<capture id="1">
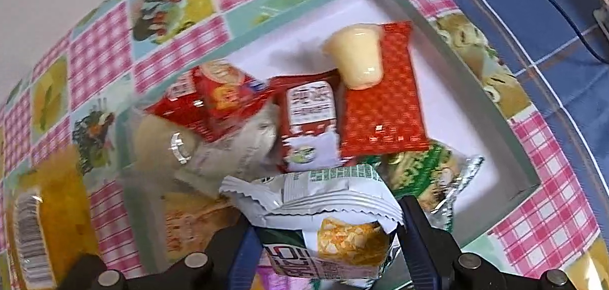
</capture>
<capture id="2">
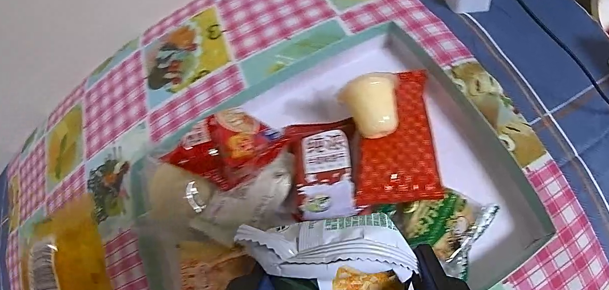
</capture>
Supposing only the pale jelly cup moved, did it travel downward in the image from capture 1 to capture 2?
Yes.

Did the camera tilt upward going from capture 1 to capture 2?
Yes.

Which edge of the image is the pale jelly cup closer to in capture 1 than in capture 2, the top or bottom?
Top.

